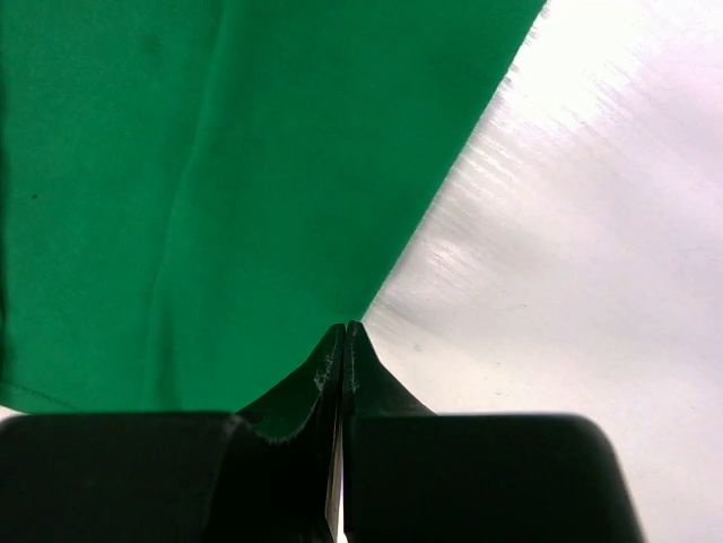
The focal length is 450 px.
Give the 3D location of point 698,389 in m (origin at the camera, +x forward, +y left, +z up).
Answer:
(0.173, -0.131, -0.045)

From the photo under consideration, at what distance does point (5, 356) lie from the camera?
0.198 metres

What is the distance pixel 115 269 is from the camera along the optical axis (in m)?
0.167

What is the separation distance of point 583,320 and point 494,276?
39 mm

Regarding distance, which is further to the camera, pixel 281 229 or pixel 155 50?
pixel 281 229

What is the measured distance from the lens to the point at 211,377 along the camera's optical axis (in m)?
0.189

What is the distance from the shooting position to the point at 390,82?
0.402ft

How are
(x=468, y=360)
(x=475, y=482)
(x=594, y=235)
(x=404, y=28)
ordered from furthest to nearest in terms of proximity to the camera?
(x=468, y=360), (x=594, y=235), (x=404, y=28), (x=475, y=482)

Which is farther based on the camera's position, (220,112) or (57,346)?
(57,346)

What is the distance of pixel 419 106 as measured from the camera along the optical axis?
0.125m

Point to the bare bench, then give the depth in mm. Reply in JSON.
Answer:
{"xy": [588, 226], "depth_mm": 143}

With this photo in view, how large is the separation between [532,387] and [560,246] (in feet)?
0.212

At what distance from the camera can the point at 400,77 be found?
122 mm

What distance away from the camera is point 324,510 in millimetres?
68

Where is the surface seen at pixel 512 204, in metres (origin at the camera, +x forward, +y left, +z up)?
(0.142, -0.047, 0.022)

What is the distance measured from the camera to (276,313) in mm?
169

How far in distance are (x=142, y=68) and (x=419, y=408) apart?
121 millimetres

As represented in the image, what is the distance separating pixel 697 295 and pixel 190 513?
176 mm
